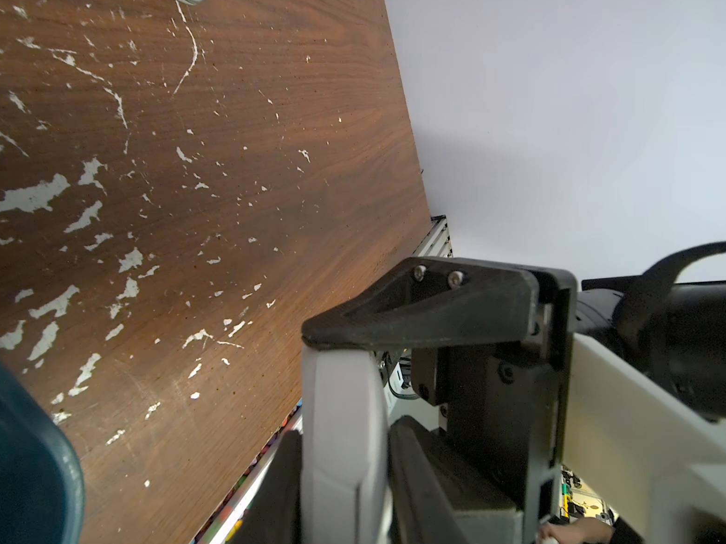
(1) Between the spot at (230, 380) and the spot at (632, 395), which is further from where the shot was taken?
Solution: spot at (230, 380)
(2) Which is closer to where the photo was taken from, the spot at (499, 309) or the spot at (429, 384)?
Solution: spot at (499, 309)
(3) which one is more distant the spot at (703, 318) or the spot at (571, 153)
Solution: spot at (571, 153)
(4) Estimate depth: the spot at (86, 507). I need it in centimeters. Digits only.
Solution: 15
